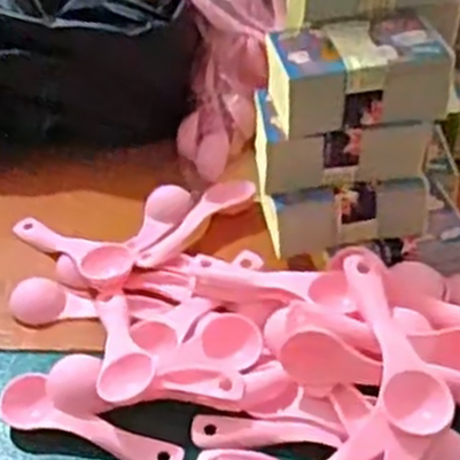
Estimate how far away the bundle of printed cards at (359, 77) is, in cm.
51.2
